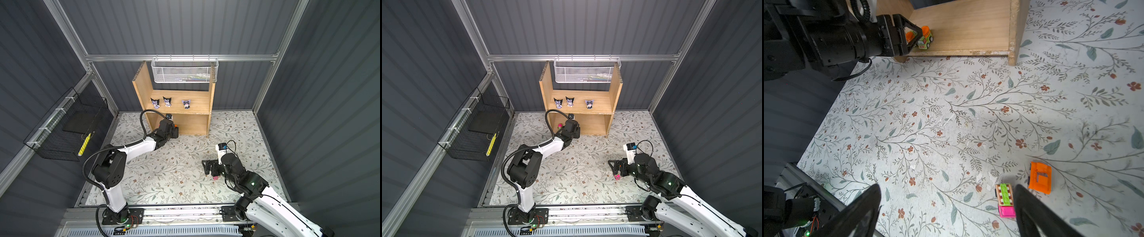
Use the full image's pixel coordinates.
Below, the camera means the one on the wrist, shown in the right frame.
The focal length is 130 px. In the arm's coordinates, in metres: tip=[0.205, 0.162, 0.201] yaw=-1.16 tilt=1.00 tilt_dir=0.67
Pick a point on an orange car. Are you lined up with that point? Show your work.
Orange car: at (1040, 177)
Where the gripper would land if lowered straight down: (983, 189)
Offset right in the image ≈ 0.092 m
Offset up in the image ≈ 0.016 m
Image right, in the arm's axes = (cos(yaw), sin(yaw)) = (cos(-1.16), sin(-1.16)) = (0.399, -0.917)
Image up, in the arm's axes = (-sin(yaw), cos(yaw)) = (0.917, 0.399)
Move = offset right * image right + offset up * image up = 0.092 * (0.399, -0.917) + 0.016 * (0.917, 0.399) = (0.051, -0.078) m
New position = tip + move = (0.205, 0.162) + (0.051, -0.078) = (0.256, 0.084) m
Distance to move = sqrt(0.051^2 + (-0.078)^2) = 0.093 m
Lined up (within 0.02 m)? 0.093 >= 0.02, so no
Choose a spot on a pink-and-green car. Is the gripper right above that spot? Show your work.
Pink-and-green car: at (1006, 202)
Where the gripper would land if lowered straight down: (983, 189)
Offset right in the image ≈ 0.038 m
Offset up in the image ≈ -0.015 m
Image right, in the arm's axes = (cos(yaw), sin(yaw)) = (cos(-1.16), sin(-1.16)) = (0.399, -0.917)
Image up, in the arm's axes = (-sin(yaw), cos(yaw)) = (0.917, 0.399)
Move = offset right * image right + offset up * image up = 0.038 * (0.399, -0.917) + (-0.015) * (0.917, 0.399) = (0.001, -0.041) m
New position = tip + move = (0.205, 0.162) + (0.001, -0.041) = (0.206, 0.121) m
Distance to move = sqrt(0.001^2 + (-0.041)^2) = 0.041 m
Lined up (within 0.02 m)? 0.041 >= 0.02, so no
